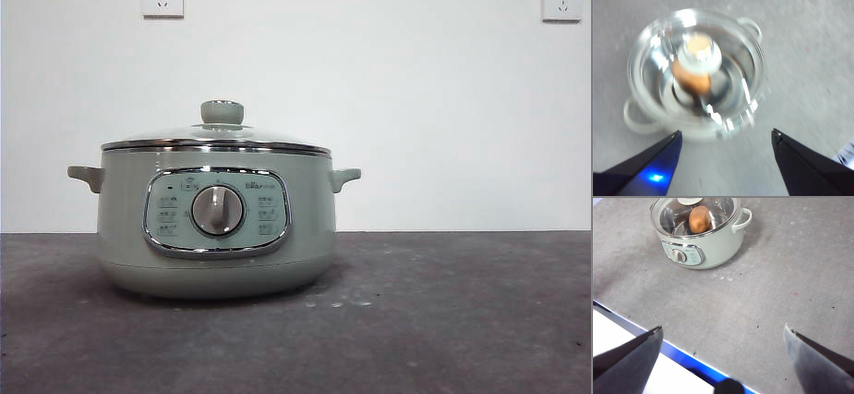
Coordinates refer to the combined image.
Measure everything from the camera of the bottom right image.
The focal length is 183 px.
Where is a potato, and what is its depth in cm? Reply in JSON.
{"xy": [699, 219], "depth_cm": 51.5}
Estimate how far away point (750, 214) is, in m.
0.465
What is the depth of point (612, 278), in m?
0.578
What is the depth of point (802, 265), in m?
0.510
